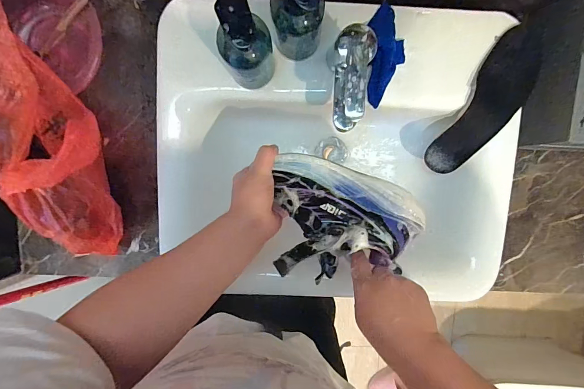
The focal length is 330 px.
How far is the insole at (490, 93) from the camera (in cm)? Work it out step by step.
Edge pixels: (538, 26), (443, 174)
Real span ~ 26.2 cm
Apparent span = sqrt((538 - 443)**2 + (174 - 26)**2) = 176 px
Distance = focal length * real span / apparent span = 330 * 26.2 / 176 = 49.1 cm
